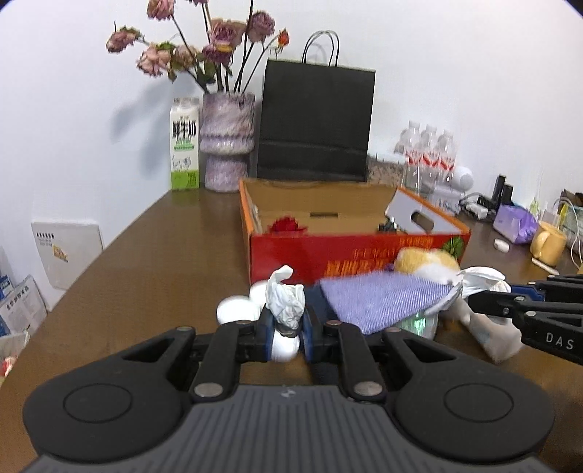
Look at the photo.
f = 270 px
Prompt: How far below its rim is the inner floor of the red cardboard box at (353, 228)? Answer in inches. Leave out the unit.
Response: 3

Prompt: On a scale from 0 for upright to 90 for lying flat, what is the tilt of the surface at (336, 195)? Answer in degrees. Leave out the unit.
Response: 0

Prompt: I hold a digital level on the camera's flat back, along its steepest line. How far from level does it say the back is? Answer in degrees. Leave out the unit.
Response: 64

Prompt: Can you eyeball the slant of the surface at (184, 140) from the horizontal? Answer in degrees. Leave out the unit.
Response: 89

